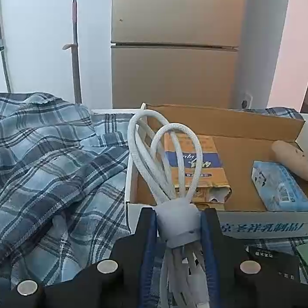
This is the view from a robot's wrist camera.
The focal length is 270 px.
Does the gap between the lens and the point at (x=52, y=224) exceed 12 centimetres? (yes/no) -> yes
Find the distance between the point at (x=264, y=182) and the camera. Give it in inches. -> 10 inches
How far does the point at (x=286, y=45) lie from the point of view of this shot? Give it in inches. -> 43 inches
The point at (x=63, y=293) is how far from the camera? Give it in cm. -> 7 centimetres
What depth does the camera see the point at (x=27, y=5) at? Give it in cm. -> 121 centimetres
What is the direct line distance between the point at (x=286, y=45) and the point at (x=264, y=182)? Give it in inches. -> 44 inches
